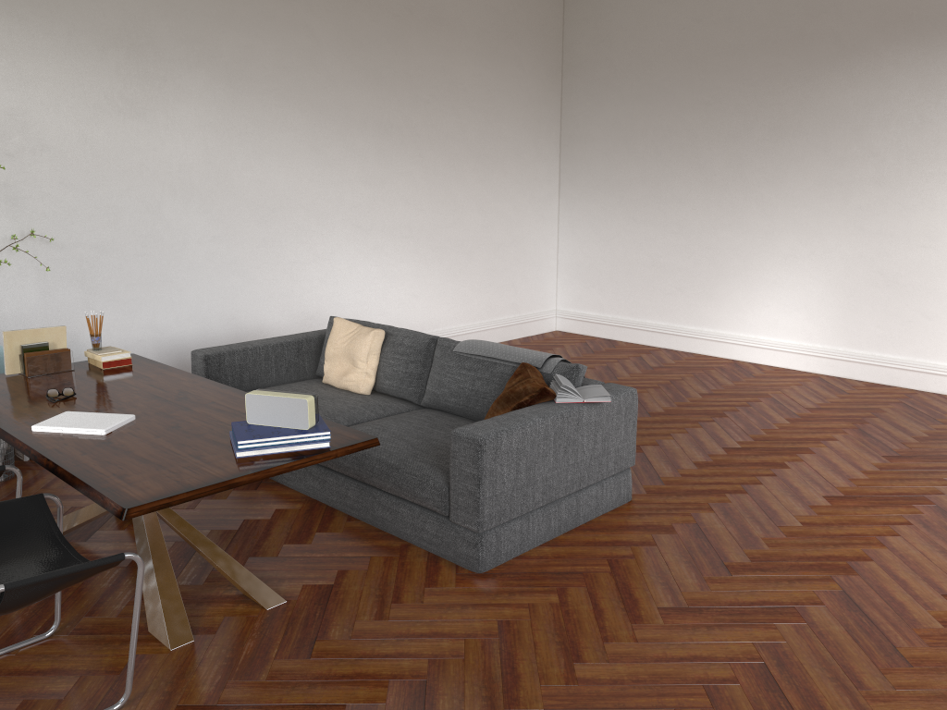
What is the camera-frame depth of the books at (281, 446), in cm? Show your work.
Edges: (234, 451), (330, 443)
True size across the view: about 37.2 cm
Apparent size = sqrt((330 - 234)^2 + (451 - 443)^2) = 96 px
Focal length: about 820 px
Depth = focal length * true size / apparent size = 820 * 37.2 / 96 = 317.8 cm
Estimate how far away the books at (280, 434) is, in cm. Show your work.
Edges: (231, 436), (329, 429)
True size across the view: about 38.2 cm
Apparent size = sqrt((329 - 231)^2 + (436 - 429)^2) = 98 px
Depth = focal length * true size / apparent size = 820 * 38.2 / 98 = 319.6 cm
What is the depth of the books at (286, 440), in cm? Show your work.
Edges: (232, 440), (330, 439)
True size across the view: about 37.9 cm
Apparent size = sqrt((330 - 232)^2 + (440 - 439)^2) = 98 px
Depth = focal length * true size / apparent size = 820 * 37.9 / 98 = 317.1 cm
